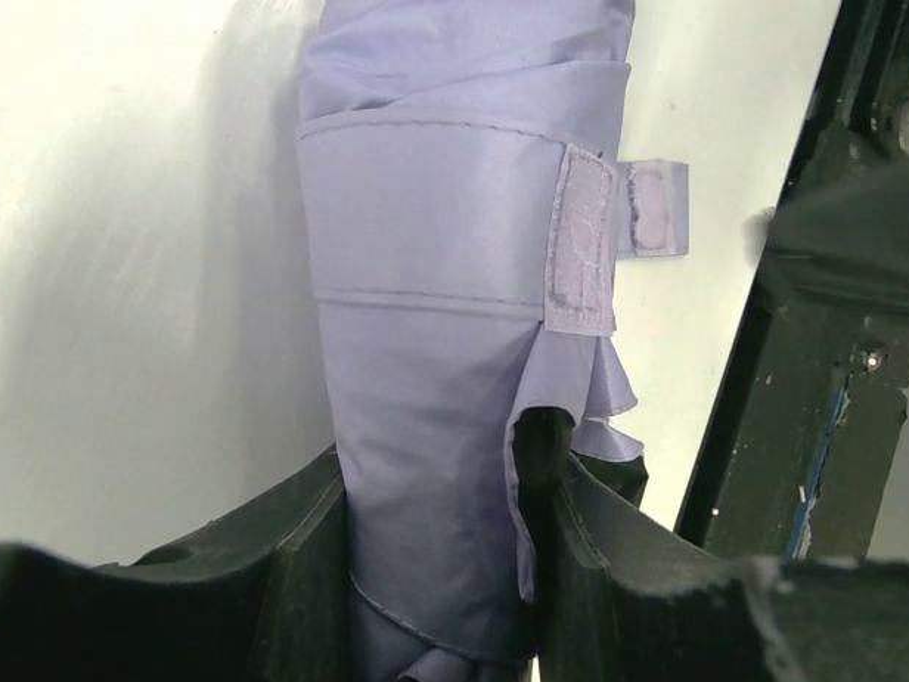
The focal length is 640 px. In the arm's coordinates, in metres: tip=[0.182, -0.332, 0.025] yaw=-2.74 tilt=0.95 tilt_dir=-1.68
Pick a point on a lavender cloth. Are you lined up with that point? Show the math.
Lavender cloth: at (464, 89)
Spot straight below the gripper: (422, 420)
Gap right in the picture ≈ -0.025 m (measured parallel to the ground, though from here the point appears right of the landing spot)
Gap up in the picture ≈ 0.062 m
Picture right, in the arm's axes = (cos(yaw), sin(yaw)) = (cos(-2.74), sin(-2.74)) = (-0.920, -0.391)
Picture up, in the arm's axes = (-sin(yaw), cos(yaw)) = (0.391, -0.920)
Move = gap right × picture right + gap up × picture up = -0.025 × (-0.920, -0.391) + 0.062 × (0.391, -0.920) = (0.047, -0.047) m
New position = tip + move = (0.182, -0.332) + (0.047, -0.047) = (0.229, -0.379) m
Length of the move = √(0.047² + (-0.047)²) = 0.066 m
Lined up (within 0.02 m)? 0.066 ≥ 0.02, so no
